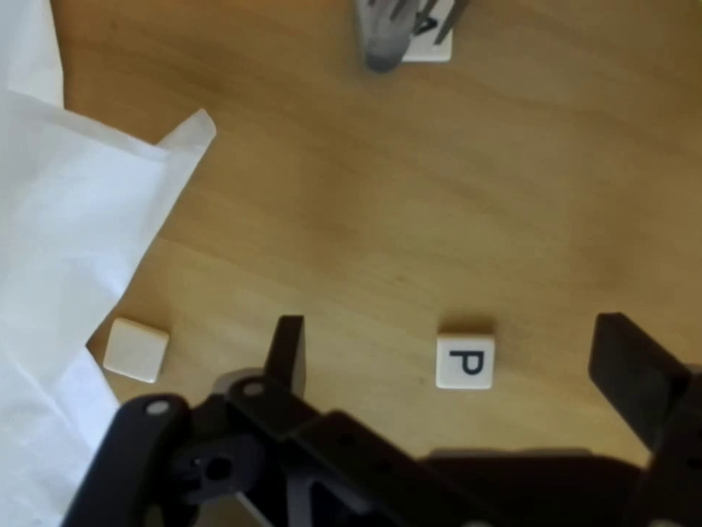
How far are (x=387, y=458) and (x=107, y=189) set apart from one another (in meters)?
0.090

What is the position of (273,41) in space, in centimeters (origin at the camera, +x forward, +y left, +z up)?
(15.5, 2.2, 6.4)

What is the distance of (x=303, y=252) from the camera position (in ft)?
0.564

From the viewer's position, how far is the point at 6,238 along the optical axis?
0.126m

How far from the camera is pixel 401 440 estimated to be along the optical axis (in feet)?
0.621

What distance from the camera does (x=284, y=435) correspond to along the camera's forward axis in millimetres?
95

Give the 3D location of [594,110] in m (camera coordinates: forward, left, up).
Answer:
(0.156, -0.071, 0.044)

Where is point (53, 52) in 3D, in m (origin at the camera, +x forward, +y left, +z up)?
(0.153, 0.085, 0.060)

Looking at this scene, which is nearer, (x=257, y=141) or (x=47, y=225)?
(x=47, y=225)

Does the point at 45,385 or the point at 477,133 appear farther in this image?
the point at 477,133

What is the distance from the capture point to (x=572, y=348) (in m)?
0.176

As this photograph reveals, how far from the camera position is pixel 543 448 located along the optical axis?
188mm

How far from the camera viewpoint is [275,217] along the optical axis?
0.555 ft

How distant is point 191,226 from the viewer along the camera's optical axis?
0.172m

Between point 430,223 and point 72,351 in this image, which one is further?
point 430,223

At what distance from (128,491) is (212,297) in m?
0.096

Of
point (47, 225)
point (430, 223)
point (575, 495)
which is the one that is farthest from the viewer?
point (430, 223)

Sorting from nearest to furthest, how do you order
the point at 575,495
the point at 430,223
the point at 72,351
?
the point at 575,495, the point at 72,351, the point at 430,223

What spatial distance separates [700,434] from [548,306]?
8.3 centimetres

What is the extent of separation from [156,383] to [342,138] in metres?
0.106

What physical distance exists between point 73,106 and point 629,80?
6.44 inches

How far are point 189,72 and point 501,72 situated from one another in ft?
0.298

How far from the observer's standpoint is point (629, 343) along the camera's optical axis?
138 mm
